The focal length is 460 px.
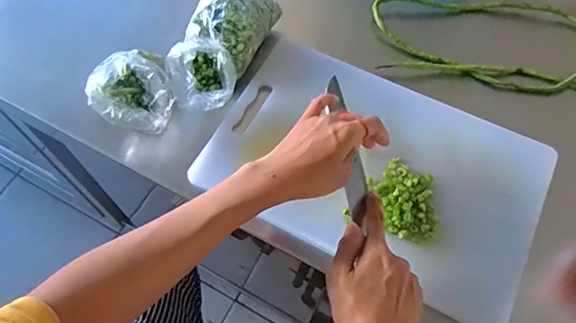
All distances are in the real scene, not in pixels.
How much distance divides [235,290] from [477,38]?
89.1 centimetres

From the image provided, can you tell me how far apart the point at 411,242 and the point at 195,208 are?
22.5cm

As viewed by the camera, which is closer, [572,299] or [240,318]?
[572,299]

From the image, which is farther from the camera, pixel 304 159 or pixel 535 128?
pixel 535 128

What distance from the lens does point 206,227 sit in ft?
1.192

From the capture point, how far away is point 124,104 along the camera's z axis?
19.89 inches

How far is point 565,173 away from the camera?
30.08 inches

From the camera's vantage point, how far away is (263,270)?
1.260m

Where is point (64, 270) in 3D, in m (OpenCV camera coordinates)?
(-0.169, 0.083, 0.342)

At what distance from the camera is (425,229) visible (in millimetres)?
472

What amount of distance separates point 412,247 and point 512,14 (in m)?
0.391

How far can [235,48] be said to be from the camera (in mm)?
536

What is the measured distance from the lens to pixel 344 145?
0.398m

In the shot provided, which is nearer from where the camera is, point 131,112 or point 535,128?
point 131,112

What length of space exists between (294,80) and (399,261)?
0.899ft

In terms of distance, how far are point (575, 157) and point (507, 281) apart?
41.7 centimetres

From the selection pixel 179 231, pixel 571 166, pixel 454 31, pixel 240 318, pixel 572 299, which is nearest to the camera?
pixel 179 231

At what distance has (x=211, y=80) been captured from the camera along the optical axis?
1.795 feet

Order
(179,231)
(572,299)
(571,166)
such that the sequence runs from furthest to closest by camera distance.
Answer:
(571,166) → (572,299) → (179,231)

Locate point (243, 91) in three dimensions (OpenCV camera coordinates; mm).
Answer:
(-54, -84, 548)

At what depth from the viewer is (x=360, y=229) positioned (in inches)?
16.37

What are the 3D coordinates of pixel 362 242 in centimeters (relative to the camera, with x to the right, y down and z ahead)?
(6.6, 7.2, 40.9)

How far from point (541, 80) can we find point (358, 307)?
0.400 meters
